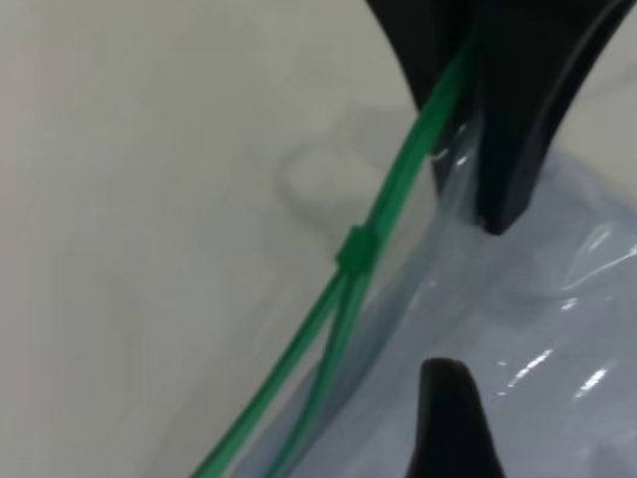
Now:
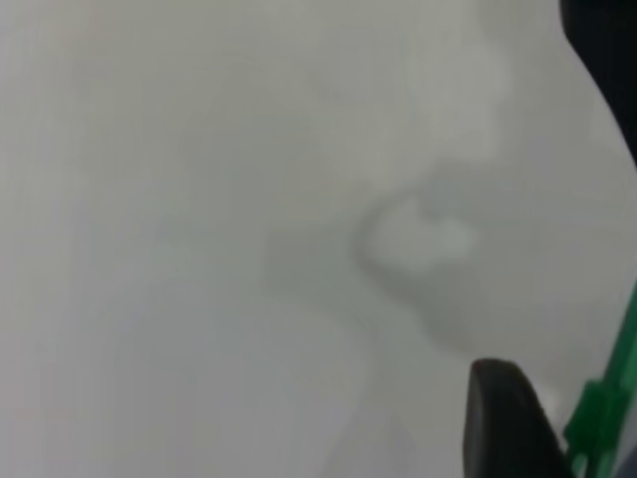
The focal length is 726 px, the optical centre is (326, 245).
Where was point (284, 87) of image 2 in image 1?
[247, 63]
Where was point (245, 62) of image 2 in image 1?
[213, 37]
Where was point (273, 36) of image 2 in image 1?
[241, 15]
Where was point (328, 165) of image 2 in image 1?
[281, 139]
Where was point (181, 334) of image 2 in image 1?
[133, 282]
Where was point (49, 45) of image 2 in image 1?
[29, 5]
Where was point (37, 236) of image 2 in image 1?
[5, 182]
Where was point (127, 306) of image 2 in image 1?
[85, 253]
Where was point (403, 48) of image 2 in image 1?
[358, 37]
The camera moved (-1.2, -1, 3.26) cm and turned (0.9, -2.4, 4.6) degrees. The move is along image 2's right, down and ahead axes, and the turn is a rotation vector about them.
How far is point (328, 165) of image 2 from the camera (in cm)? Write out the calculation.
Same point in image 1: (281, 139)
Lens distortion: small
With the camera's turn undone = (281, 139) rotated by (-0.9, 2.4, -4.6) degrees = (304, 154)
Parallax in x = 304 - 328 = -24 px
Pixels from centre = 304 - 326 = -22 px
Depth = (focal length * move right - pixels from centre * move ahead) / parallax = (726 * (-1.2) - (-22) * 3.26) / (-24) = (-871.2 - (-71.72)) / (-24) = -799.48 / (-24) = 33.3 cm
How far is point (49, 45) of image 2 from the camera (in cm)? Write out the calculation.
Same point in image 1: (29, 5)
Lens distortion: small
With the camera's turn undone = (29, 5) rotated by (-0.9, 2.4, -4.6) degrees = (48, 44)
Parallax in x = 48 - 49 = -1 px, too small to triangulate
Estimated depth ≈ 41.2 cm
